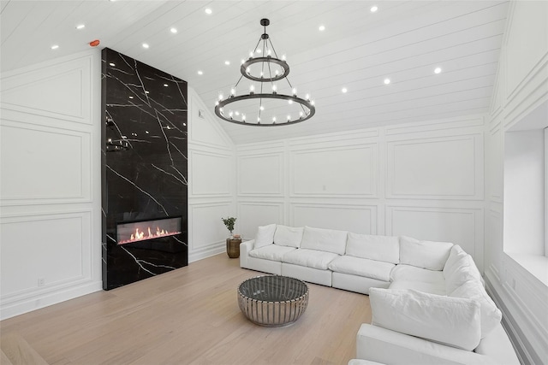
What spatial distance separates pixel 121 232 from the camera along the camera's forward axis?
4.38m

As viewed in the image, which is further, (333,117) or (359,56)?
(333,117)

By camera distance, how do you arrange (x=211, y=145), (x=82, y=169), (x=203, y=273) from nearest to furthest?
1. (x=82, y=169)
2. (x=203, y=273)
3. (x=211, y=145)

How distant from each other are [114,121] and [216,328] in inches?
137

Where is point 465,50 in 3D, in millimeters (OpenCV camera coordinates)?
(2491, -1728, 3457)

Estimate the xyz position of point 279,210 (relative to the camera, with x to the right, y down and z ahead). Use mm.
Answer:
(134, 680, 6391)

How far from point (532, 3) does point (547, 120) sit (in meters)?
1.08

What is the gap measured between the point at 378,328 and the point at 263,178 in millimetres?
4982

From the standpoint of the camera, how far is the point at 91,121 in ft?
13.5

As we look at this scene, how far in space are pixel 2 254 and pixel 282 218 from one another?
470 centimetres

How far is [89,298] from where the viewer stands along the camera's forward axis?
3820 mm

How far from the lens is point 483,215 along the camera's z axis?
4254mm

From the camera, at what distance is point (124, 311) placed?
11.2ft

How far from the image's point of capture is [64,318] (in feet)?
10.6

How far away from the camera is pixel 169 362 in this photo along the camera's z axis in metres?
2.40

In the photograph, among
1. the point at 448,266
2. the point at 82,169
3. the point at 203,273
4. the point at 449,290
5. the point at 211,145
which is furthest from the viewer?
the point at 211,145

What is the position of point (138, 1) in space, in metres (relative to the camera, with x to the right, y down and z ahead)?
(-1.51, -2.01, 2.95)

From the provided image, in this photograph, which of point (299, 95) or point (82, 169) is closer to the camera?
point (82, 169)

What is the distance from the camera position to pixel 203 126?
6.02m

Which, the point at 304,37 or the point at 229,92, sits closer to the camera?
the point at 304,37

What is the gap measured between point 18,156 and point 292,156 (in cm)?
464

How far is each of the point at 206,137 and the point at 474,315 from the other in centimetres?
561

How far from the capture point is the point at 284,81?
4.76 m
